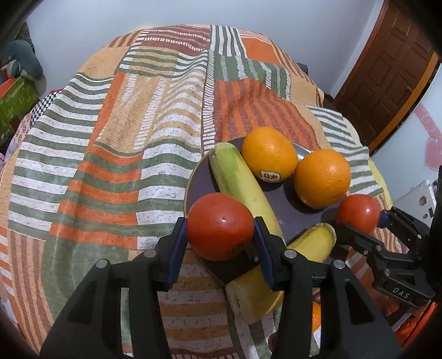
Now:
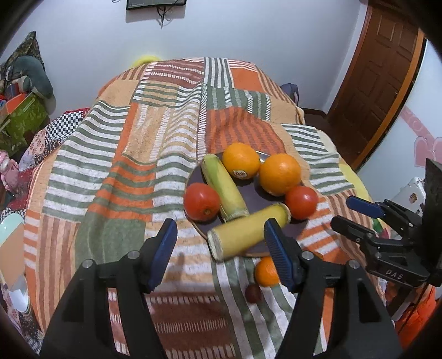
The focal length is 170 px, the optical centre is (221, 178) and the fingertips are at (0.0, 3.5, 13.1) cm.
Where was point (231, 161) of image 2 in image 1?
[256, 155]
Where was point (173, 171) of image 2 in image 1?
[166, 169]
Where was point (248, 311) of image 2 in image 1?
out of view
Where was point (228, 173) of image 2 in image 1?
[252, 174]
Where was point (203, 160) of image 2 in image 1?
[213, 150]
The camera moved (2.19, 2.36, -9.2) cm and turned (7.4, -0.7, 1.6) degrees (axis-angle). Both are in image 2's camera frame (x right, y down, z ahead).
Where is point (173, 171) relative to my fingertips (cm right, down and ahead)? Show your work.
In image 1: (166, 169)
Lens distortion: small
With the camera's turn undone = (166, 169) rotated by (-7.4, 0.7, -1.6) degrees = (168, 192)
Disparity in y = 192 − 171 = 21 px
Pixels from centre = 192 − 178 = 14 px
Depth = (focal length × move down − pixels from centre × move ahead) ÷ disparity = (170 × 2.36 − 14 × (-9.2)) ÷ 21 = (401.2 − (-128.8)) ÷ 21 = 530 ÷ 21 = 25.2 cm
Right of the camera ≈ -7.3 cm
Down from the camera ≈ -1.0 cm
Offset = (right, down, depth) − fingertips = (-7.3, -1.0, 25.2) − (0.0, 3.5, 13.1) = (-7.3, -4.5, 12.1) cm
Would the fingertips close on that exact spot? no
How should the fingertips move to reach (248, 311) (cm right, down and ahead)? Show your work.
In image 1: out of view, so can't triangulate
Depth by eye ≈ 14.2 cm
Right of the camera ≈ 3.0 cm
Down from the camera ≈ 14.6 cm
Offset = (right, down, depth) − fingertips = (3.0, 14.6, 14.2) − (0.0, 3.5, 13.1) = (3.0, 11.1, 1.1) cm
Would the fingertips close on that exact spot? no
